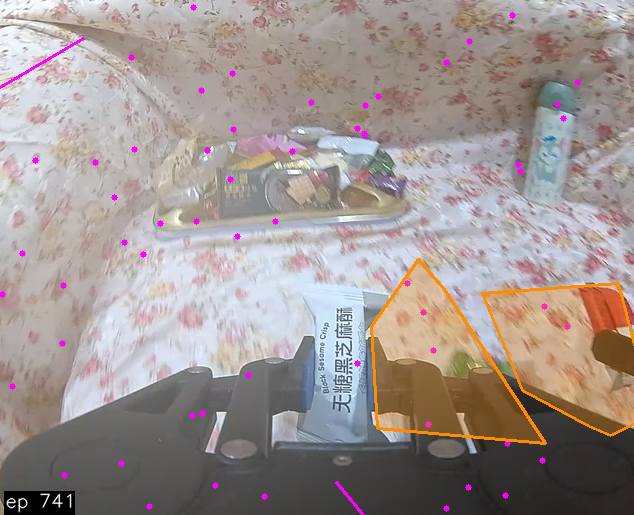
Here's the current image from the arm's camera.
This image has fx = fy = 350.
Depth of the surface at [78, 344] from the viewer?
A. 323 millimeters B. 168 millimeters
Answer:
A
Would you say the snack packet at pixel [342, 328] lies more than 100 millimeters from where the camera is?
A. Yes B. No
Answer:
A
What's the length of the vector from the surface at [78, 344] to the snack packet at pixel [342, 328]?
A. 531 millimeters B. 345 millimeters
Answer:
B
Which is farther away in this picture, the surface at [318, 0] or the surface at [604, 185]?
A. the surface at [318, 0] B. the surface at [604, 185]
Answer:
B
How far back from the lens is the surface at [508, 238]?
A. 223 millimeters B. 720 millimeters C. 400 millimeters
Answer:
C
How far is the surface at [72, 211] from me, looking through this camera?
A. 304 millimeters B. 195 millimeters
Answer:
A
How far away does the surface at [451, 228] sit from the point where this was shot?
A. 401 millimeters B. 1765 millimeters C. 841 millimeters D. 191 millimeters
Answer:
A
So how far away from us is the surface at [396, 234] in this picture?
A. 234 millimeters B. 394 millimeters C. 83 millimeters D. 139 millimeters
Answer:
B
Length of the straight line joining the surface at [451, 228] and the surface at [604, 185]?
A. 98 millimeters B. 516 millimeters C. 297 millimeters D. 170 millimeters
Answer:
C
